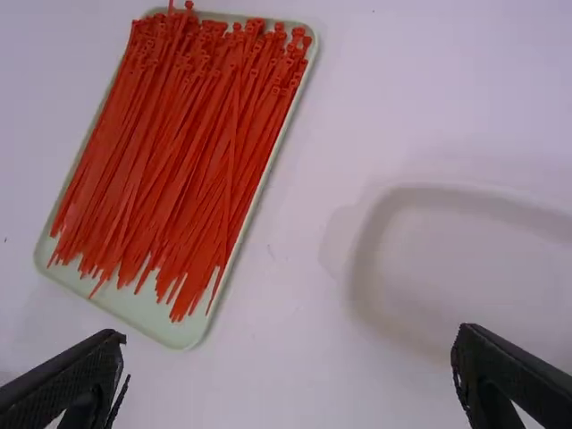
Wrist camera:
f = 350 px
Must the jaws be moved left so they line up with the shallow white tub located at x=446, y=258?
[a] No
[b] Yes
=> a
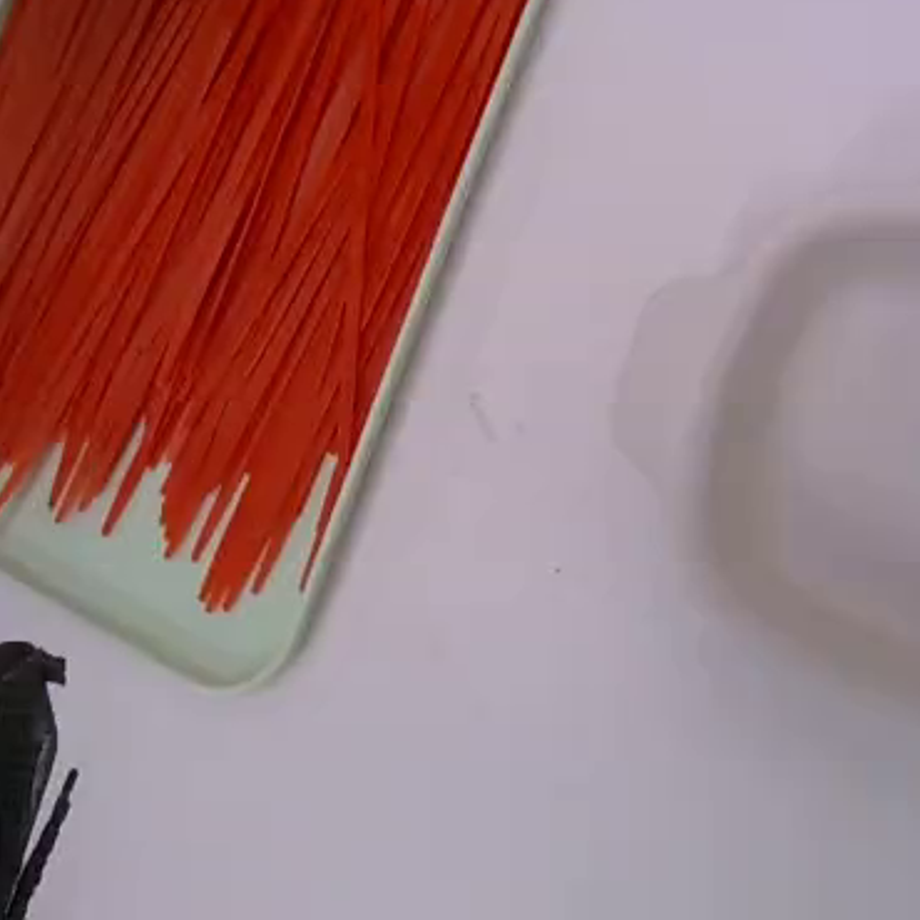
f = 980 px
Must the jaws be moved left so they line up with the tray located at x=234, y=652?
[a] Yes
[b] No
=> a
